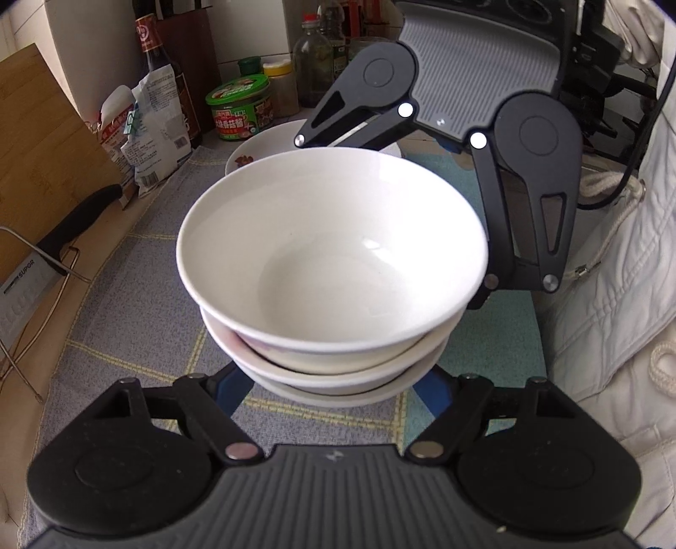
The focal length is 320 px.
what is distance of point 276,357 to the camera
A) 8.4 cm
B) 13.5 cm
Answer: A)
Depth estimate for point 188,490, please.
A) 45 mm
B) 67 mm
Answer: A)
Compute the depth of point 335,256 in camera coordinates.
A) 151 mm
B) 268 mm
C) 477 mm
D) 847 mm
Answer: A)
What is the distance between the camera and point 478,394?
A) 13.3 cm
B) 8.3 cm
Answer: B)
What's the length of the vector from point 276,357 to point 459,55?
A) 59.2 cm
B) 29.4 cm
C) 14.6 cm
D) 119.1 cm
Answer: C)
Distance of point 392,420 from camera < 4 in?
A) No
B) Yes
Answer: A)
